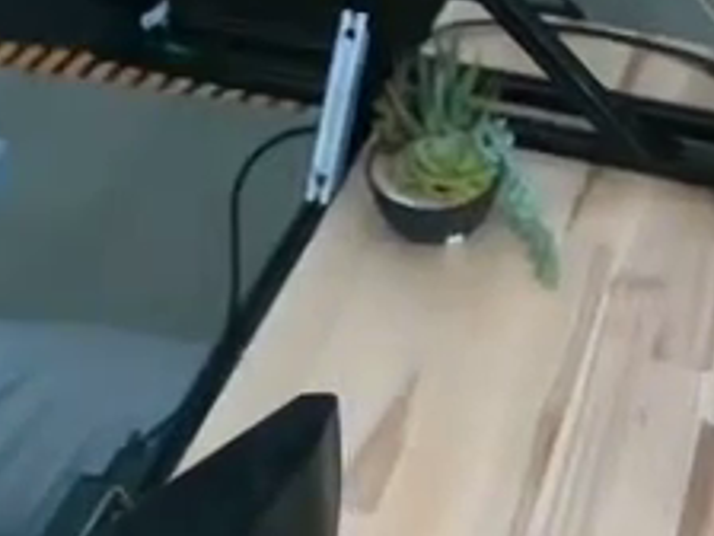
estimated depth of the surface at (65, 157) (m) ... 2.25
the surface at (90, 301) to the surface at (572, 288) dist (m) ... 1.38
depth reading for the surface at (14, 218) (m) ... 2.14
the surface at (572, 288) distance from viewpoint (m) ... 0.75
depth difference (the surface at (90, 301) farther than the surface at (559, 161)) (m) ... 1.13
depth at the surface at (154, 205) (m) ... 2.13
the surface at (495, 148) camera distance (m) ... 0.77
